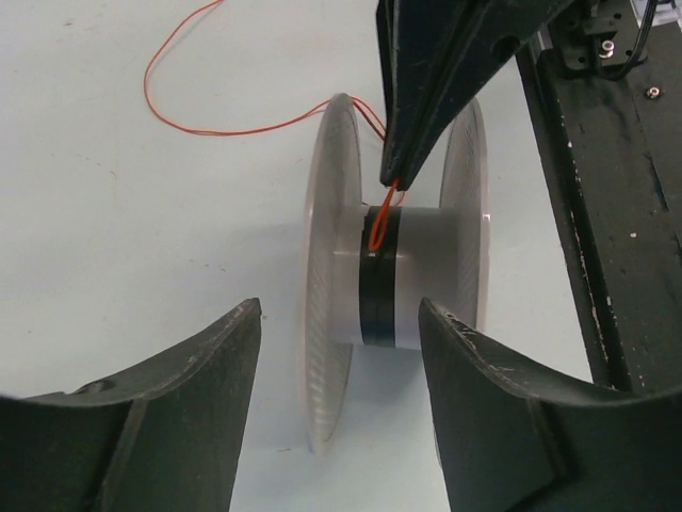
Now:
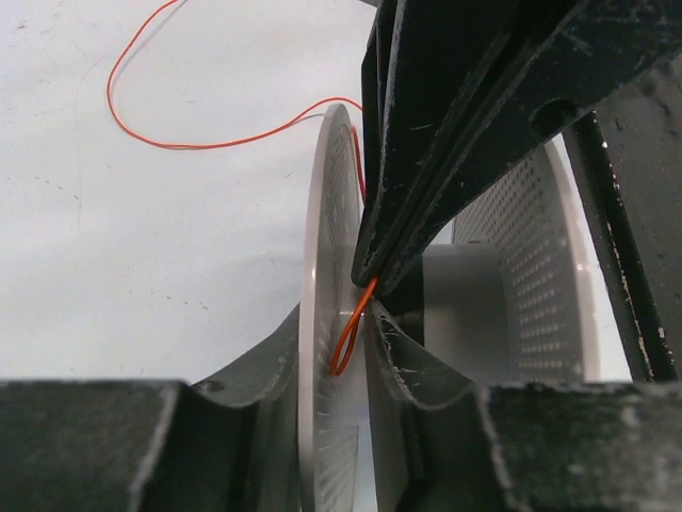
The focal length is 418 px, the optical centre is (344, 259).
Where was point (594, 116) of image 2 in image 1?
[561, 120]
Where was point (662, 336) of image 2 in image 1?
[609, 304]
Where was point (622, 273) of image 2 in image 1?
[581, 253]
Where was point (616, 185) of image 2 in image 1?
[577, 178]
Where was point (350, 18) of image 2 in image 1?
[359, 30]
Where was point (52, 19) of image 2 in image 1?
[96, 19]
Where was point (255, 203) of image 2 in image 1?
[270, 183]
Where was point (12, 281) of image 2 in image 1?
[54, 242]
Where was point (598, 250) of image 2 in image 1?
[561, 233]
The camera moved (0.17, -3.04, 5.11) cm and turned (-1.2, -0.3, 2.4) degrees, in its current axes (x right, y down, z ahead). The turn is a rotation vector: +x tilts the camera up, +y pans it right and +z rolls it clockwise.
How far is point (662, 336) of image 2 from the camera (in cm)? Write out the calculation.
In image 1: (609, 304)
Lens distortion: small
Without the rotation = (609, 304) rotated by (1.2, 0.3, -2.4) degrees = (613, 284)
Parallax in y = 284 - 336 = -52 px
Pixels from centre = 284 - 259 = 25 px
Depth = (focal length * move down - pixels from centre * move ahead) / parallax = (418 * (-3.04) - 25 * 5.11) / (-52) = (-1270.72 - 127.75) / (-52) = -1398.47 / (-52) = 26.9 cm
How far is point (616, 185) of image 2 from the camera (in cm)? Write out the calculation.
In image 1: (577, 178)
Lens distortion: small
Without the rotation = (577, 178) rotated by (1.2, 0.3, -2.4) degrees = (577, 159)
Parallax in x = 577 - 616 = -39 px
Pixels from centre = 577 - 344 = 233 px
Depth = (focal length * move right - pixels from centre * move ahead) / parallax = (418 * 0.17 - 233 * 5.11) / (-39) = (71.06 - 1190.63) / (-39) = -1119.57 / (-39) = 28.7 cm
